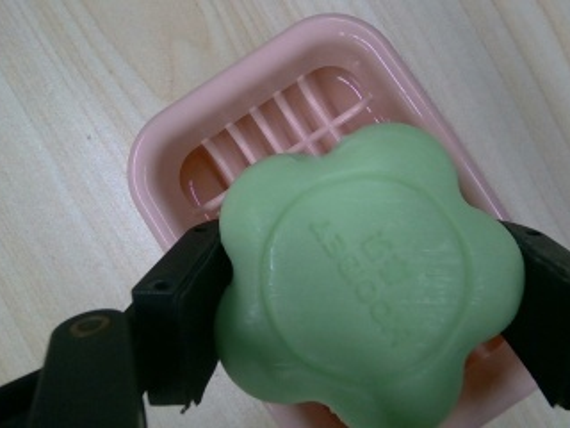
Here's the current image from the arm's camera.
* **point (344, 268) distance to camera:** 0.069m
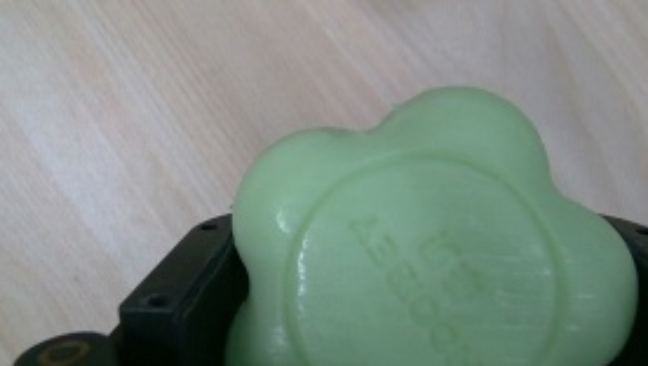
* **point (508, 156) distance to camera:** 0.070m
